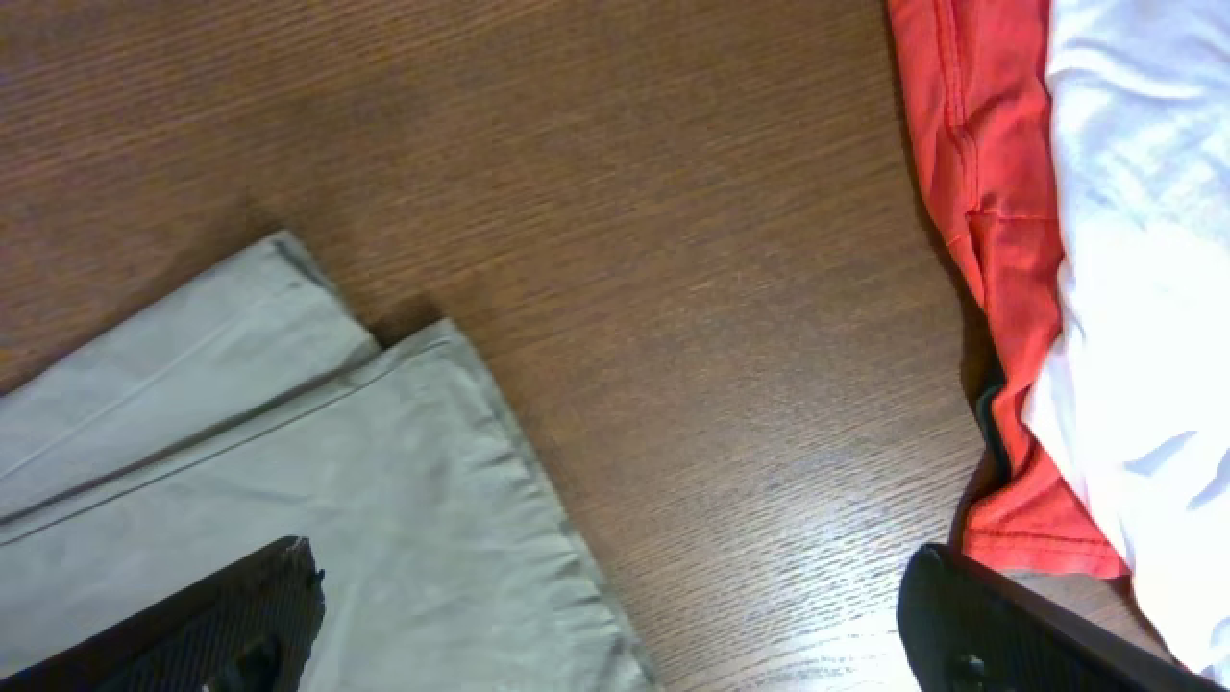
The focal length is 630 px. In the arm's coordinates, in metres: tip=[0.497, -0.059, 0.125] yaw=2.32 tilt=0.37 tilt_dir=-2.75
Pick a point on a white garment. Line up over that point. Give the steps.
White garment: at (1129, 402)
Where the gripper would land: (561, 411)
Offset right in the image: about 0.211 m
Offset up in the image: about 0.003 m
Image right, in the arm's axes = (cos(yaw), sin(yaw)) = (cos(2.32), sin(2.32)) = (-0.681, 0.732)
Image up, in the arm's axes = (-sin(yaw), cos(yaw)) = (-0.732, -0.681)
Move = offset right * image right + offset up * image up = 0.211 * (-0.681, 0.732) + 0.003 * (-0.732, -0.681) = (-0.146, 0.152) m
Target = tip + move = (0.497, -0.059) + (-0.146, 0.152) = (0.351, 0.093) m
Length of the move = sqrt((-0.146)^2 + 0.152^2) = 0.211 m
Lined up already (within 0.02 m)? 0.211 >= 0.02, so no
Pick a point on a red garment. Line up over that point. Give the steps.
Red garment: at (971, 41)
Where the gripper would land: (561, 411)
Offset right in the image: about 0.148 m
Offset up in the image: about 0.134 m
Image right, in the arm's axes = (cos(yaw), sin(yaw)) = (cos(2.32), sin(2.32)) = (-0.681, 0.732)
Image up, in the arm's axes = (-sin(yaw), cos(yaw)) = (-0.732, -0.681)
Move = offset right * image right + offset up * image up = 0.148 * (-0.681, 0.732) + 0.134 * (-0.732, -0.681) = (-0.199, 0.017) m
Target = tip + move = (0.497, -0.059) + (-0.199, 0.017) = (0.298, -0.042) m
Length of the move = sqrt((-0.199)^2 + 0.017^2) = 0.200 m
Lined up already (within 0.02 m)? 0.200 >= 0.02, so no
